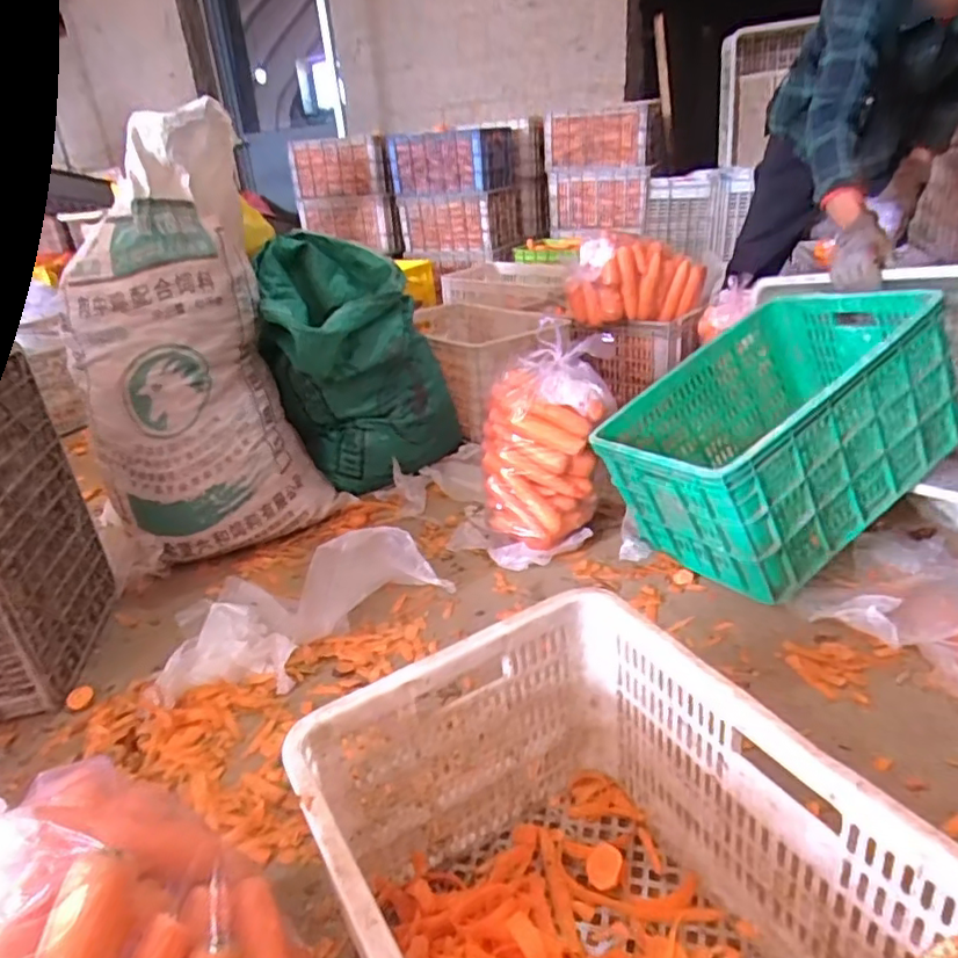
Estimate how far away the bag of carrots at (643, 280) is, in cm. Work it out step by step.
Edge pixels: (565, 284), (705, 275)
Real size: about 36.5 cm
Apparent size = sqrt((705 - 565)^2 + (284 - 275)^2) = 140 px
Focal length: about 680 px
Distance = focal length * real size / apparent size = 680 * 36.5 / 140 = 177.3 cm
